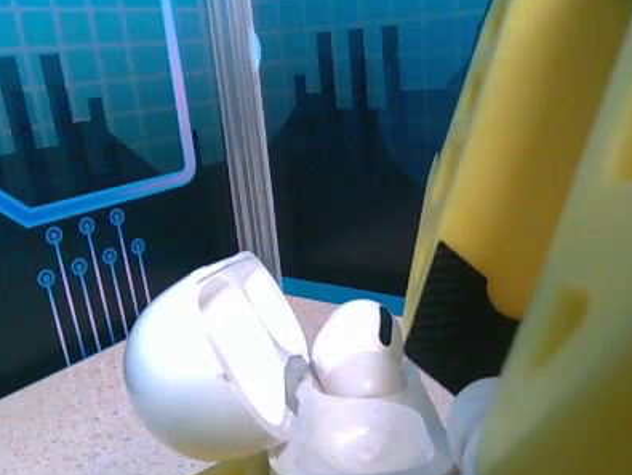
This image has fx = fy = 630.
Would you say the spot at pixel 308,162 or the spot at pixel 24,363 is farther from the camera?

The spot at pixel 308,162

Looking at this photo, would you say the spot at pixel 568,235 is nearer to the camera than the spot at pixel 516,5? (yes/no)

Yes

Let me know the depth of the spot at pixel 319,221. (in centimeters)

78.9 cm

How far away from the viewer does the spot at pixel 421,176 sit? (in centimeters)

68.2 cm

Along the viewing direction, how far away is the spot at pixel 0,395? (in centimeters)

60.7 cm

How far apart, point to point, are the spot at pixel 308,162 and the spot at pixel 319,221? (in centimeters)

7.5 cm

